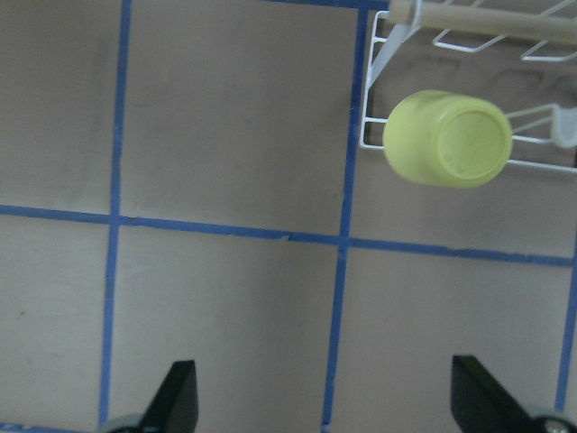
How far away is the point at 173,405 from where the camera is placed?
4.61 inches

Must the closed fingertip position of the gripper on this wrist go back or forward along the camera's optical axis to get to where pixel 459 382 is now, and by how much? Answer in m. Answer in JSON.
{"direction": "back", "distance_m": 0.020}

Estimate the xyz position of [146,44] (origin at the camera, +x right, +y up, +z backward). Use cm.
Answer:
(-14.9, 17.1, -42.0)

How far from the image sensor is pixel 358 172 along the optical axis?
42.3cm

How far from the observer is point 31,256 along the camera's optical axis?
1.437 feet

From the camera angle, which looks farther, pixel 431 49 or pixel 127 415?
pixel 127 415

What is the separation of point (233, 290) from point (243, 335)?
4.8cm

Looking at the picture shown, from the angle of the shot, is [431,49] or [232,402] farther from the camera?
[232,402]

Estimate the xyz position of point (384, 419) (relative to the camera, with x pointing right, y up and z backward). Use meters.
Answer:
(0.096, -0.218, -0.439)

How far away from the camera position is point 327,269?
430mm

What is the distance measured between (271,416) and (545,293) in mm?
312

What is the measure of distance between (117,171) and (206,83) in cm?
12.9

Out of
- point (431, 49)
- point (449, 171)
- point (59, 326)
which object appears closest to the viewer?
point (449, 171)

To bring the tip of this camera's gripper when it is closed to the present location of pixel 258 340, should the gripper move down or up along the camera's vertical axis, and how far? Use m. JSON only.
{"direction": "down", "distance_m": 0.073}

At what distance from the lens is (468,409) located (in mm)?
133

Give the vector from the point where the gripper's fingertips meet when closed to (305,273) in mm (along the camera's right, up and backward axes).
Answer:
(1, -2, -272)

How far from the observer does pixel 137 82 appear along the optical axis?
423mm

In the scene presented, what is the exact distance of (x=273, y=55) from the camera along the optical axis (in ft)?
1.369

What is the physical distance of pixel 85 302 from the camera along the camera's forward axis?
44.0 cm

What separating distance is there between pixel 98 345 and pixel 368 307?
0.288 m

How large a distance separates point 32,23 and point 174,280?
0.984 ft

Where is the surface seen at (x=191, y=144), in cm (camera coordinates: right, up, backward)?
(-10.4, 7.1, -42.6)

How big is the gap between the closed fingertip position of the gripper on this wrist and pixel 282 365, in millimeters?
297

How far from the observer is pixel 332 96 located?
41.8cm

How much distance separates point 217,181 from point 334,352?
21.5cm

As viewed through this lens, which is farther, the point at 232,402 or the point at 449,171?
the point at 232,402

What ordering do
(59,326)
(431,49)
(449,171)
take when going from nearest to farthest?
(449,171) < (431,49) < (59,326)
